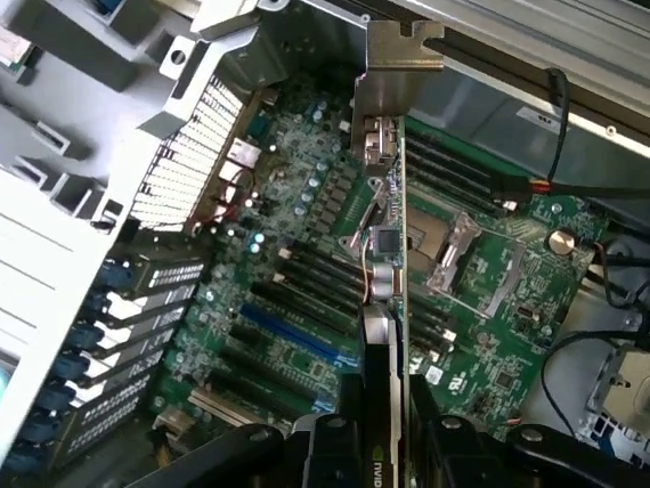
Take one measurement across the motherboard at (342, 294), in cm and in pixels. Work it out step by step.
True span ~ 29.3 cm
Edges: (211, 236), (533, 379)
Apparent span = sqrt((533 - 211)**2 + (379 - 236)**2) = 352 px
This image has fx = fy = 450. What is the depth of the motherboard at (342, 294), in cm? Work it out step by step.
Depth = focal length * true span / apparent span = 450 * 29.3 / 352 = 37.5 cm
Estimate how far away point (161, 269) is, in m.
0.297
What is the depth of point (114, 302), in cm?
27.6
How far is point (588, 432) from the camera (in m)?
0.365
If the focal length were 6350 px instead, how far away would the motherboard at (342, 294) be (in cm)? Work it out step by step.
Depth = focal length * true span / apparent span = 6350 * 29.3 / 352 = 528.6 cm
